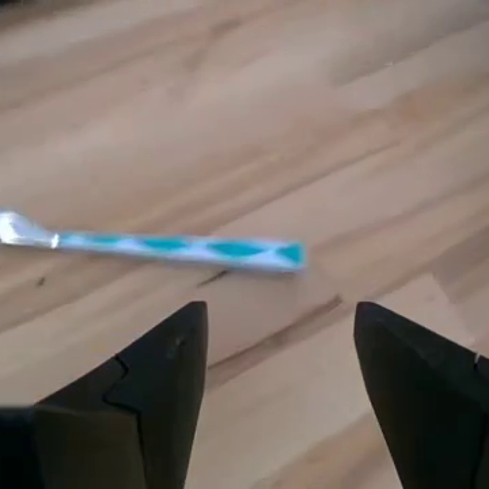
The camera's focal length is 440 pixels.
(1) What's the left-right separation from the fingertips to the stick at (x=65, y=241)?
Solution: It comes to 9.7 centimetres left.
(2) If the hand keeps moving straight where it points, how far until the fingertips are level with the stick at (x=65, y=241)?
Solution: 10.5 centimetres more.
